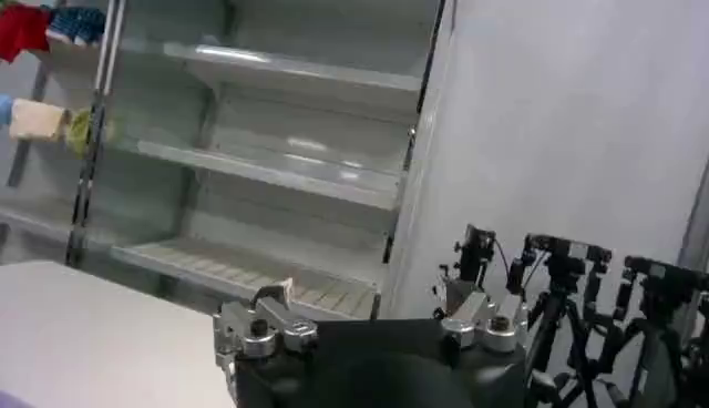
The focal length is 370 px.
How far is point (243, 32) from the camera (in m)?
1.569
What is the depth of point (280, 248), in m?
1.492
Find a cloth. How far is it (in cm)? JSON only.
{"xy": [40, 118], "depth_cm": 129.3}
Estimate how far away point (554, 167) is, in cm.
146.7
